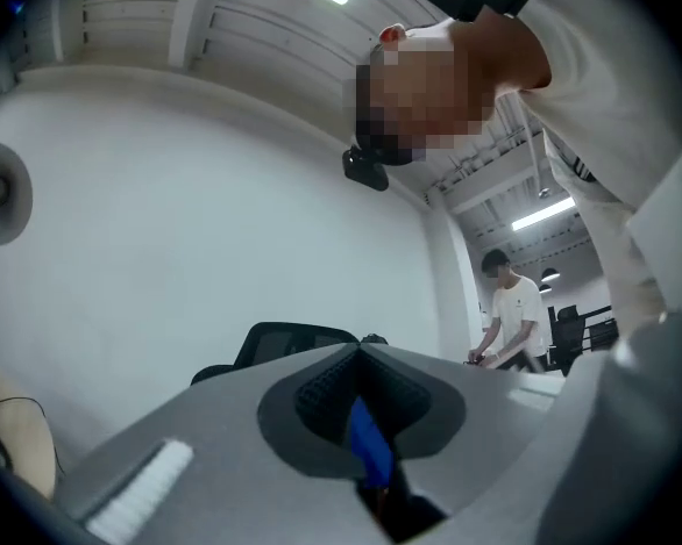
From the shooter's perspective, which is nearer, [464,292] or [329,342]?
[329,342]

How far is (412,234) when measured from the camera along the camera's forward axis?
1.832 meters

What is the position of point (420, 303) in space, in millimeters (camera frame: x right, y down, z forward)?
(759, 303, 1593)

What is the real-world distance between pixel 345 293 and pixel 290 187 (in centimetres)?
81.3

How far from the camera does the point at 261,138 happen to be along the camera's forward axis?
1048 mm

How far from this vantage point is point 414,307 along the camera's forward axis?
1526 mm

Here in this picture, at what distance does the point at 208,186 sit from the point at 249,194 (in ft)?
0.794

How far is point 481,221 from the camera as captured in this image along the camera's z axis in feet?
8.013

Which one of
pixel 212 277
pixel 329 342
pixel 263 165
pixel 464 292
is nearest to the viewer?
pixel 329 342

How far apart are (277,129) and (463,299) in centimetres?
240.8

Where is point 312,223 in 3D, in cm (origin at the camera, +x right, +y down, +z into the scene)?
(-19.1, -32.9, 114.0)

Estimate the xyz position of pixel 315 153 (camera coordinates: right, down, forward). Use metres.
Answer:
(-0.212, -1.032, 1.330)

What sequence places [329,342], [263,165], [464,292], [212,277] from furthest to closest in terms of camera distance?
[464,292] > [263,165] > [212,277] > [329,342]

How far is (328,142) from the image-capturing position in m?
1.441

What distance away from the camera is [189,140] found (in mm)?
723

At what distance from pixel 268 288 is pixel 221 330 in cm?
30.2

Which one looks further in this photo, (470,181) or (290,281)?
(470,181)

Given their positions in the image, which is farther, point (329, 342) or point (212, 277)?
point (212, 277)

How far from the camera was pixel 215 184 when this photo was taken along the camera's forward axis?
2.630 feet

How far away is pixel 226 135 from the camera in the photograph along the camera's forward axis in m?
0.887

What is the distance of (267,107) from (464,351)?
2961 mm

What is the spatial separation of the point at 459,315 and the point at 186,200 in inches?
95.18

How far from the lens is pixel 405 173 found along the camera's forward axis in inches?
80.11
